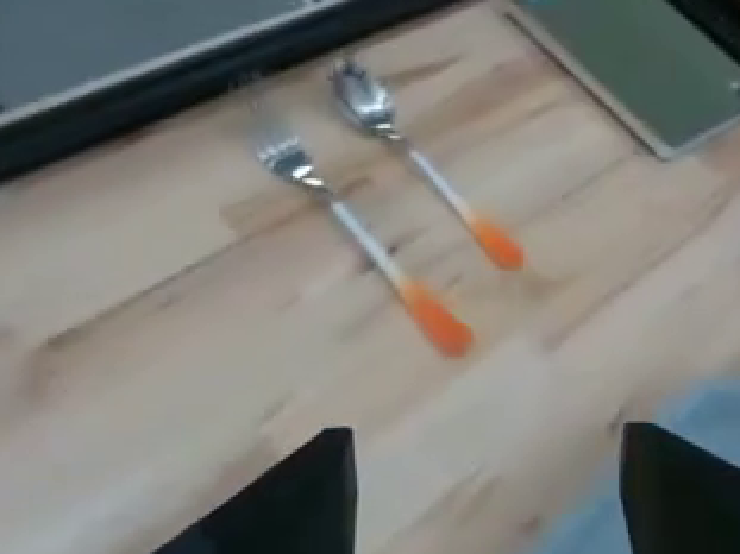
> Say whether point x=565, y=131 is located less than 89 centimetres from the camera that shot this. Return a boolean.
True
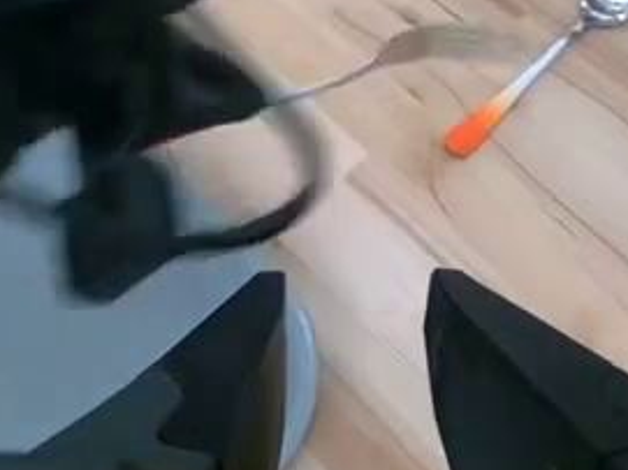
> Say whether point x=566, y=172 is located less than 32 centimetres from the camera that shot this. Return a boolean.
False
